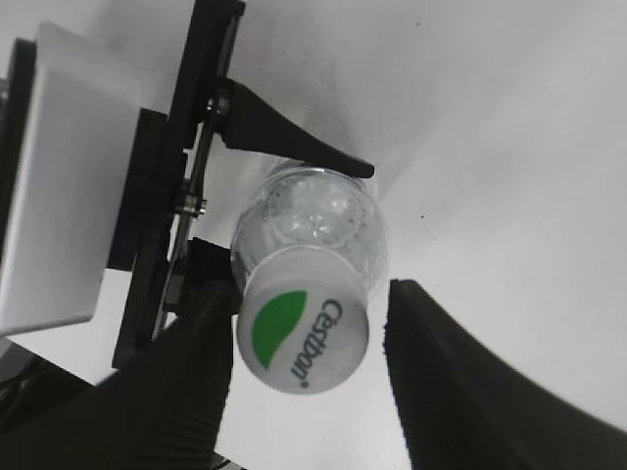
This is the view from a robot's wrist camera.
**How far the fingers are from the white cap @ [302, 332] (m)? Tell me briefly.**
From the fingertips, the distance to the white cap @ [302, 332] comes to 0.011m.

